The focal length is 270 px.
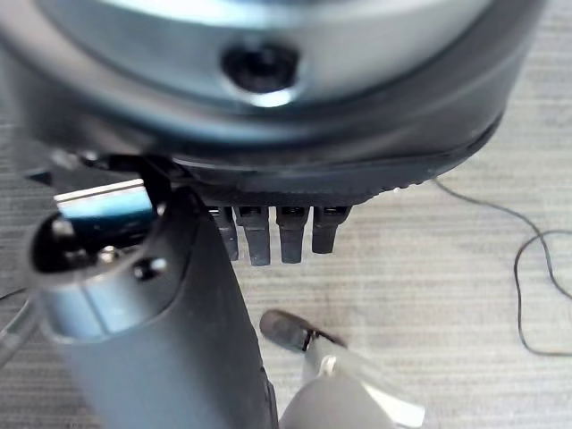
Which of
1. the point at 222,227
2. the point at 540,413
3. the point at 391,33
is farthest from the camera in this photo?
the point at 540,413

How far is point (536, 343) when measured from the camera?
1.898 ft

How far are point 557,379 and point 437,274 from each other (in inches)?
12.69

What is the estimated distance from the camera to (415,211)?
64.5 centimetres

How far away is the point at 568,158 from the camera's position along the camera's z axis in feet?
2.109

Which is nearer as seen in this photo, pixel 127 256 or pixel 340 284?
pixel 127 256

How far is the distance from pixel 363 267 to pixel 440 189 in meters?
0.269

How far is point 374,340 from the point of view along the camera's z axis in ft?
1.961

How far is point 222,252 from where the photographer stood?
6.6 centimetres

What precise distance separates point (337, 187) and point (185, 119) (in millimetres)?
42

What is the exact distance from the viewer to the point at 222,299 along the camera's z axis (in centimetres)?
6.2

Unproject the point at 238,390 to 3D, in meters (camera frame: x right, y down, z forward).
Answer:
(-0.012, 0.042, 0.069)

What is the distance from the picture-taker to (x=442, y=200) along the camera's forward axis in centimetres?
64.6

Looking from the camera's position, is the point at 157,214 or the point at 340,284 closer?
the point at 157,214

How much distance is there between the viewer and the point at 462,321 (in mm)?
593

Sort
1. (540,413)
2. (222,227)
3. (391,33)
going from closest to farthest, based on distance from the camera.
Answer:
(391,33)
(222,227)
(540,413)

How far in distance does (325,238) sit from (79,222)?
0.428ft

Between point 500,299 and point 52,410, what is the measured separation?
107.9cm

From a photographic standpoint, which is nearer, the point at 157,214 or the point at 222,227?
the point at 157,214

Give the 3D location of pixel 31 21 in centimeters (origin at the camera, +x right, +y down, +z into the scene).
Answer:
(-3.3, -2.7, 3.4)

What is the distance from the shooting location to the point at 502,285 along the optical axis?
0.608 m

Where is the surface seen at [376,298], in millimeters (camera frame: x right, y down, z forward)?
(209, 169, 614)
